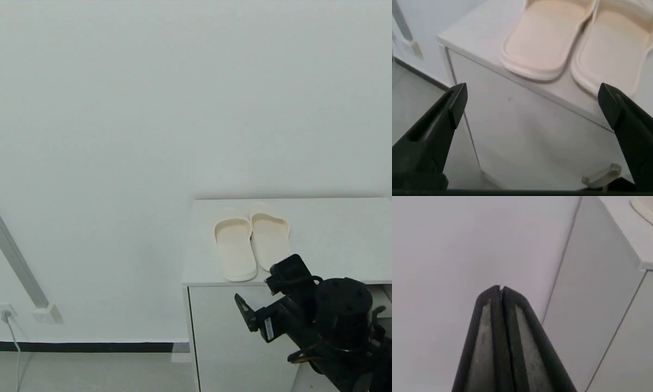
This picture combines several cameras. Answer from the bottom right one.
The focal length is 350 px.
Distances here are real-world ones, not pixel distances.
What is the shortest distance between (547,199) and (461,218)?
0.588ft

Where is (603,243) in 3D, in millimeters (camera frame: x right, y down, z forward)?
(126, -81, 589)

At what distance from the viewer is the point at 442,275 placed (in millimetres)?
789

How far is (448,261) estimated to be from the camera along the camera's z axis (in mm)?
773

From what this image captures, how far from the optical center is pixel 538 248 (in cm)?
78.3

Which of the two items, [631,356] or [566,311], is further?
[566,311]

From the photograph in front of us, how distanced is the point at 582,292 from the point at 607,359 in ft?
0.48

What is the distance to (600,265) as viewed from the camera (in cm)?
59.2

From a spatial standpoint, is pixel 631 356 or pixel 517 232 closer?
pixel 631 356

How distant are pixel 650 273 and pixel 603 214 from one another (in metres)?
0.17

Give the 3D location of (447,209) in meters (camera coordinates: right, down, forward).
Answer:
(-0.154, -0.174, 0.708)

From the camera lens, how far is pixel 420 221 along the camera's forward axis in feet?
2.34

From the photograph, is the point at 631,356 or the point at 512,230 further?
the point at 512,230

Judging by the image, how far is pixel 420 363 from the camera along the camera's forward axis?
94.2 centimetres

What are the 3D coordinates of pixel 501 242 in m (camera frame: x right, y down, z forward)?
(-0.050, -0.112, 0.764)

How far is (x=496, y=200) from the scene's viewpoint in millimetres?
715

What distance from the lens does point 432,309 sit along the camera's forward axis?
2.758ft

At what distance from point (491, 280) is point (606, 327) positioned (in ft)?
1.10

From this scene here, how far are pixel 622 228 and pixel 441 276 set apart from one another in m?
0.42

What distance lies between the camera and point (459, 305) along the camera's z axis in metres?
0.84

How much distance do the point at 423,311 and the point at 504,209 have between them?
319mm
